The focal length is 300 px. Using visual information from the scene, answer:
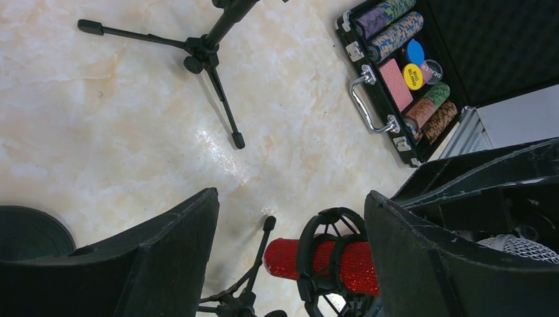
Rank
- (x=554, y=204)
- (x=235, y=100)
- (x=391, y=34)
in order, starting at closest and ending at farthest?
(x=554, y=204) → (x=235, y=100) → (x=391, y=34)

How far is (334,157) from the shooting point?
18.76 inches

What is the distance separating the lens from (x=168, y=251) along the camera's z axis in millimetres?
92

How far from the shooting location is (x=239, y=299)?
32.3cm

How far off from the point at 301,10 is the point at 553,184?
1.315 ft

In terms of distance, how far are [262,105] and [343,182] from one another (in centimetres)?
18.3

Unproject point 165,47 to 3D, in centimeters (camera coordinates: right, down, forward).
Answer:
(-13.6, -13.1, 35.7)

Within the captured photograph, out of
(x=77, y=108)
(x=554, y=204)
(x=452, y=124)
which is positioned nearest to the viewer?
(x=554, y=204)

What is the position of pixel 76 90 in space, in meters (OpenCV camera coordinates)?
(-0.208, -0.070, 0.309)

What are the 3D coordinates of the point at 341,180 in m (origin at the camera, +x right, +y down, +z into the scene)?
(0.101, 0.036, 0.481)

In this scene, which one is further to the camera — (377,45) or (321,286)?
(377,45)

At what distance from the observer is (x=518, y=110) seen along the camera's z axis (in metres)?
0.65

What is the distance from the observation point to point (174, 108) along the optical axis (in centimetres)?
35.7

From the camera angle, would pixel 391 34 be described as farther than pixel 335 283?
Yes

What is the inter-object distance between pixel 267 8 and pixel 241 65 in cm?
10.2

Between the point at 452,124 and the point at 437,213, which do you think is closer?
the point at 437,213

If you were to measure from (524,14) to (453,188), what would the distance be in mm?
512

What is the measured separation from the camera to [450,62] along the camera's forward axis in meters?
0.60

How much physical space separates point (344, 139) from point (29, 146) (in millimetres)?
402

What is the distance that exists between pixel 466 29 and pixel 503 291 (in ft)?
2.17

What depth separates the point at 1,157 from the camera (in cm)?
27.6

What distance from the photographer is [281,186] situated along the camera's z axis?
1.389 feet

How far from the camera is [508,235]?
193mm
